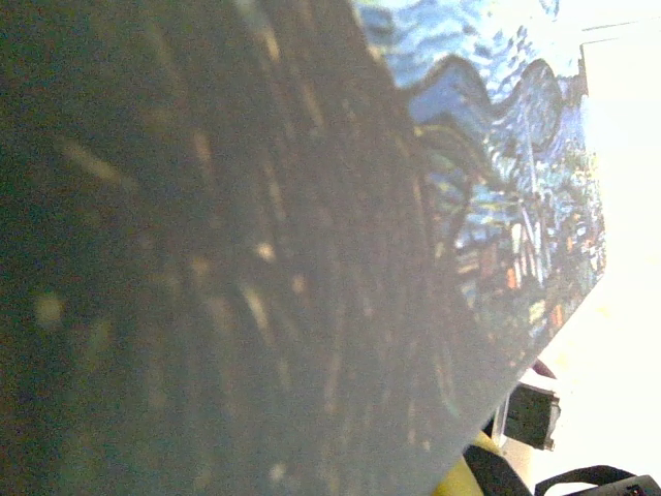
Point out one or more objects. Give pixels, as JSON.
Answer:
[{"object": "blue painted tin", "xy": [485, 176]}]

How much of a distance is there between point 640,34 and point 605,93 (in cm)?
9.2

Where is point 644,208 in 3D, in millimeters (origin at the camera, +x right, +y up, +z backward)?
(449, 57, -565)

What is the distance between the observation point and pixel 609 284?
0.56 m

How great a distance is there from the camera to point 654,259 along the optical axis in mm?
554

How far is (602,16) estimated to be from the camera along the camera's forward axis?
1.895 feet

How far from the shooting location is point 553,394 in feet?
0.53

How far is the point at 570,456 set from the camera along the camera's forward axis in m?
0.55

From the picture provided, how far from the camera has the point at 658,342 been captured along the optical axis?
0.54m

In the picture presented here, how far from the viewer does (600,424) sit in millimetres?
545

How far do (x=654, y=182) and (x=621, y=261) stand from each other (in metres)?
0.12

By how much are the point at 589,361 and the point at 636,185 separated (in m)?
0.26

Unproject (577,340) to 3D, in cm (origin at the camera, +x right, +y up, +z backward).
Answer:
(35.5, -12.9, -56.6)

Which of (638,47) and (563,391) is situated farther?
(638,47)

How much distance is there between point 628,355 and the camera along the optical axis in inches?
21.57

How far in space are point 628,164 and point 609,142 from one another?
0.04m
